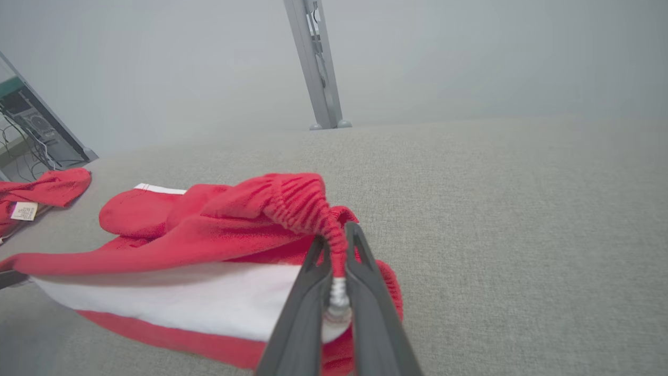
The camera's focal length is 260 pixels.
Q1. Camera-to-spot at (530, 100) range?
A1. From the viewpoint of this photo, the spot at (530, 100) is 566 mm away.

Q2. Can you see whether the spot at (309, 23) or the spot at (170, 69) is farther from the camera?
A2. Measured from the camera, the farther of the spot at (309, 23) and the spot at (170, 69) is the spot at (170, 69).

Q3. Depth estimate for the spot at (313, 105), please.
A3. Along the camera's viewing axis, the spot at (313, 105) is 698 mm out.

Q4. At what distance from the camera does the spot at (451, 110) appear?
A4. In camera coordinates, the spot at (451, 110) has a depth of 627 mm.

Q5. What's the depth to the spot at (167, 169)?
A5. The spot at (167, 169) lies at roughly 412 mm from the camera.

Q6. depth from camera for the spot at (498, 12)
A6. Relative to the camera, the spot at (498, 12) sits at a depth of 488 mm.

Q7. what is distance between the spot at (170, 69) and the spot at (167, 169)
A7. A straight line from the spot at (170, 69) to the spot at (167, 169) would be 450 mm long.

